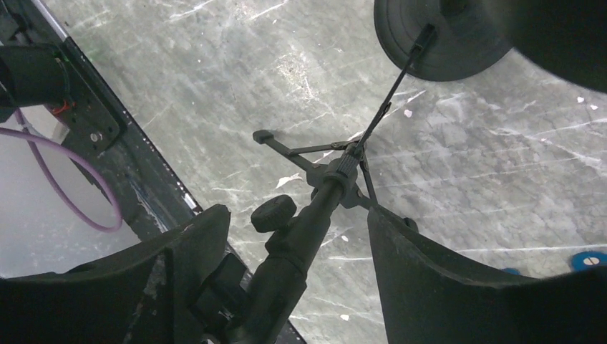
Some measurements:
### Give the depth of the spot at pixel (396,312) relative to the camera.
10 cm

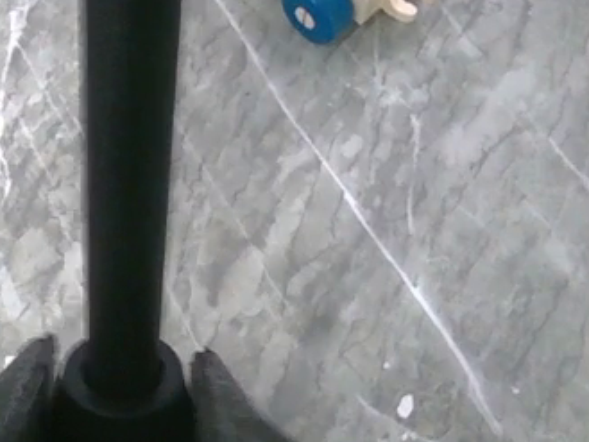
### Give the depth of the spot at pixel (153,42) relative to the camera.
8 cm

